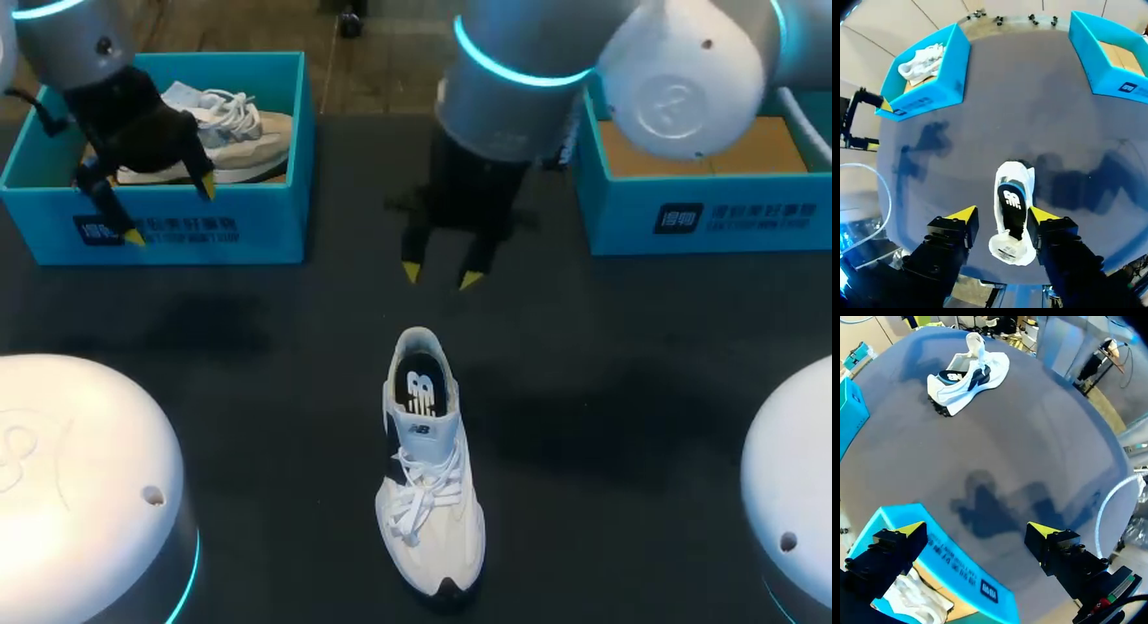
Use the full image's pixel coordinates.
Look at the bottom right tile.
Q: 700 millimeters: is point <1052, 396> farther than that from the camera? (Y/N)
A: N.
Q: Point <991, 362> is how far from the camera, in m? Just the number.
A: 0.284
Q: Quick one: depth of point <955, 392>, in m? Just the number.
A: 0.270
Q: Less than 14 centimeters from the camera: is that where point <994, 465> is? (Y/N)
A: N.
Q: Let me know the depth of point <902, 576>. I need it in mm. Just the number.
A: 202
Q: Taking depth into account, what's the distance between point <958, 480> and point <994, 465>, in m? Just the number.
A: 0.092
